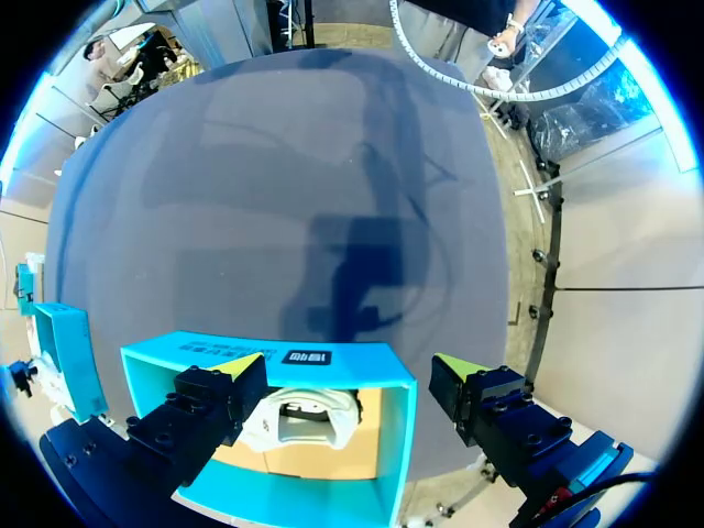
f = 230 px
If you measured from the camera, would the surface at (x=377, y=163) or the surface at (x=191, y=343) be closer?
The surface at (x=191, y=343)
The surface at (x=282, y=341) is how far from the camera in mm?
329 mm
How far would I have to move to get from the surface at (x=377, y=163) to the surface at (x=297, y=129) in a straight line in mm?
157 mm
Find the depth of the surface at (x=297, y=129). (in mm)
351 mm
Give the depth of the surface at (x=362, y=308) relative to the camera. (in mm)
339 mm
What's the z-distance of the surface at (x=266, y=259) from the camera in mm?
336 mm
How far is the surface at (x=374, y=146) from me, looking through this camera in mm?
355 mm
